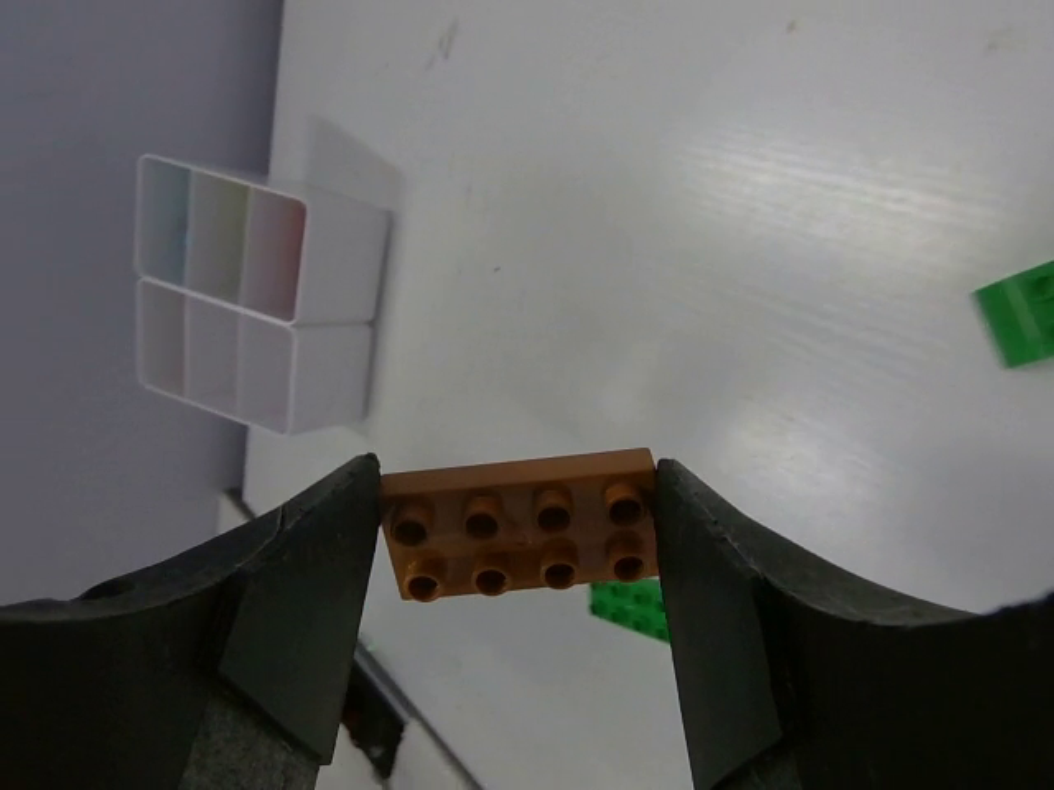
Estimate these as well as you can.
Is the statement that the brown lego at (547, 522) outsizes the white six-compartment container at (257, 270) in real life untrue? -> yes
To look directly at the green brick at (1015, 305), should a person facing the camera head-on turn left or right? -> left
In a horizontally flipped copy of this photo, which side of the brown lego at (547, 522) would the green brick at (1015, 305) be on: left or right? -> left
